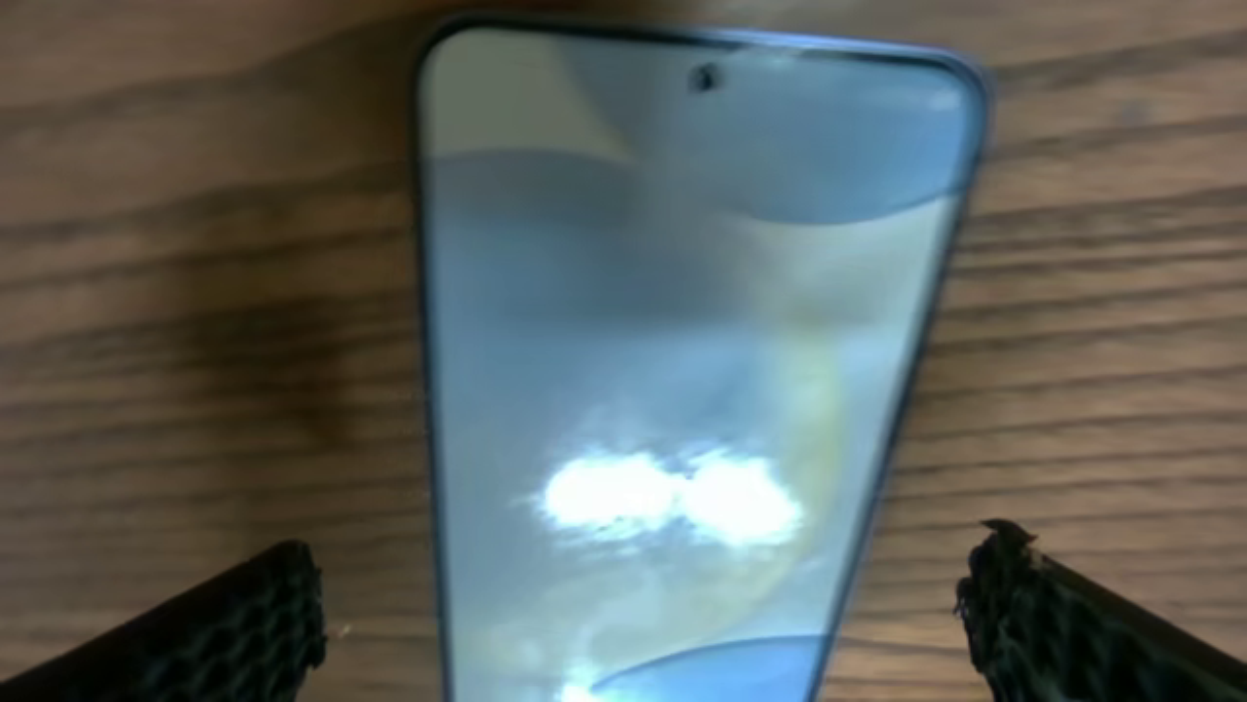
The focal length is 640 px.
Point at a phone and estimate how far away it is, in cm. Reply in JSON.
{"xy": [690, 188], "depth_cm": 8.6}
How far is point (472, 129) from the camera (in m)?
0.083
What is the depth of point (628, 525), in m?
0.111
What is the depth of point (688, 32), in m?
0.085
